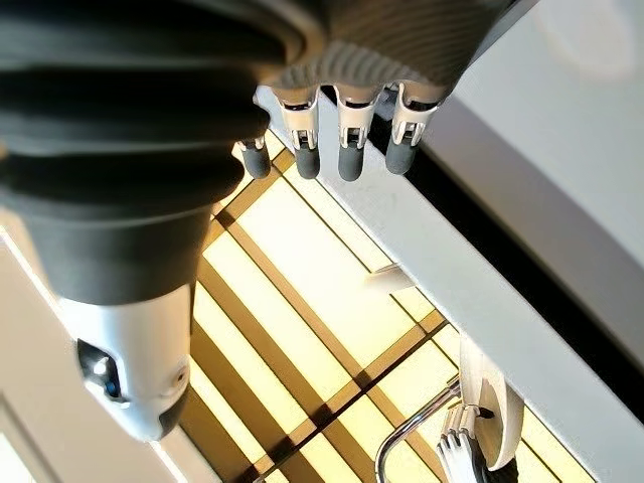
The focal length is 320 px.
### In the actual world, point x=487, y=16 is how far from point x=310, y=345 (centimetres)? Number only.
103.9

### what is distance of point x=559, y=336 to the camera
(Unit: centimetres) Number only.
21.9

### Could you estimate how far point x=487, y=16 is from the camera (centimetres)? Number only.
6.7

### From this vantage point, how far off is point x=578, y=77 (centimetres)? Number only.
19.9

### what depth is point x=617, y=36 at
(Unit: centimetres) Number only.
18.1

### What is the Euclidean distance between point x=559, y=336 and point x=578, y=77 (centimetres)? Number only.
17.0

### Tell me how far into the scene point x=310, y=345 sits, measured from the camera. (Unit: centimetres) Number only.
104.8

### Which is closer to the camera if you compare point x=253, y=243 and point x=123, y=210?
point x=123, y=210

